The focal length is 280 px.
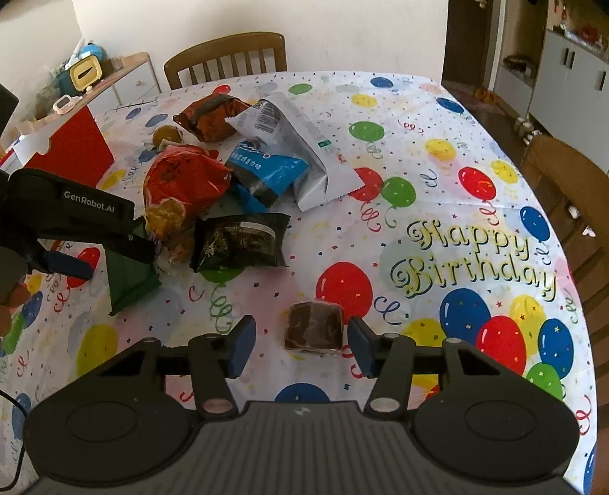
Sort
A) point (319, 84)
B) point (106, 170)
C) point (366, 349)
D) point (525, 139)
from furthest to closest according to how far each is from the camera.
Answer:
point (525, 139) > point (319, 84) > point (106, 170) > point (366, 349)

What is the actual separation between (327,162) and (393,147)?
10.8cm

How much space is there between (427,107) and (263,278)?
0.342 metres

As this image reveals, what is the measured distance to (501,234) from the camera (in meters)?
0.201

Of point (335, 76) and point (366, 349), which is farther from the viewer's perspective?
point (335, 76)

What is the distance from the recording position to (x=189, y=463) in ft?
0.123

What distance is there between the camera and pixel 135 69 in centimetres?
82.4

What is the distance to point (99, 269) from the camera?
222 mm

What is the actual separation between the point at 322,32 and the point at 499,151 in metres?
0.923

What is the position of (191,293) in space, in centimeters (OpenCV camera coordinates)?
(-8.0, 2.9, 19.7)

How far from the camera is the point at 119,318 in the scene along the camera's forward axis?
189 millimetres

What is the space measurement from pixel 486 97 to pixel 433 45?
1701 mm

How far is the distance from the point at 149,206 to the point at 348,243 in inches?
6.02

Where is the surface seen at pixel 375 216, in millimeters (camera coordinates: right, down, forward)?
(59, -30, 223)

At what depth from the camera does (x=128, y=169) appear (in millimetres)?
320

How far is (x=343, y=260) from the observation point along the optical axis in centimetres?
20.2

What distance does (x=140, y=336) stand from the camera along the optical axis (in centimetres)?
17.9

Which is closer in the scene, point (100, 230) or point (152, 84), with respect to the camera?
point (100, 230)

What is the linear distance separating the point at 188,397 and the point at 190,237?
119 millimetres

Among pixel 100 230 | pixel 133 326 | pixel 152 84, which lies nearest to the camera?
pixel 100 230

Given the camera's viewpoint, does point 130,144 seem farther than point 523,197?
Yes

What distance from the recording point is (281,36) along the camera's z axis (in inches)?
30.11

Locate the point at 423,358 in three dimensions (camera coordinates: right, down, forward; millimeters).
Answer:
(39, 33, 81)
